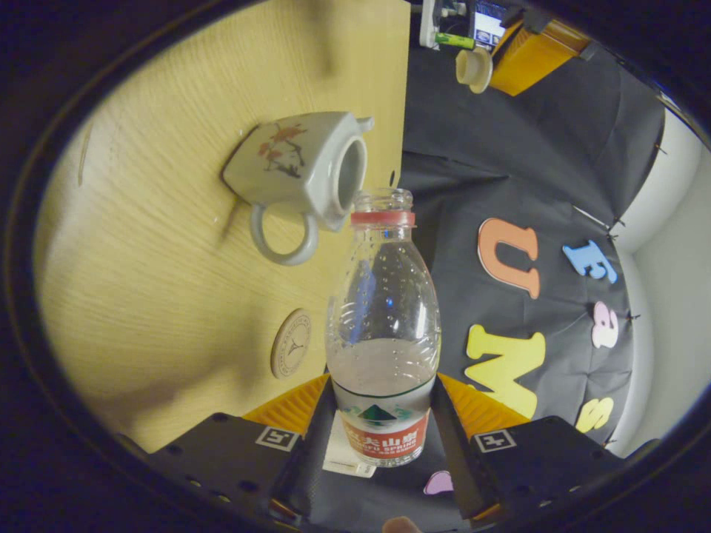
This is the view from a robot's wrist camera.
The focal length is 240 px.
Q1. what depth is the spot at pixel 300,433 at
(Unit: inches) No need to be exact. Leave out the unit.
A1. 3

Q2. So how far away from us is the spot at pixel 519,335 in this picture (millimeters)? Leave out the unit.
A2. 619

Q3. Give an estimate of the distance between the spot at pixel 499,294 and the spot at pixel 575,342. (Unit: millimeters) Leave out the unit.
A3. 452

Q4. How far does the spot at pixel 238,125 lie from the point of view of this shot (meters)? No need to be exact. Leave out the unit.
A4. 0.14

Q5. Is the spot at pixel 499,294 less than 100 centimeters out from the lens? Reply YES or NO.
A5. YES.

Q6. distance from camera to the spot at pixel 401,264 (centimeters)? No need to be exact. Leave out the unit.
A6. 11

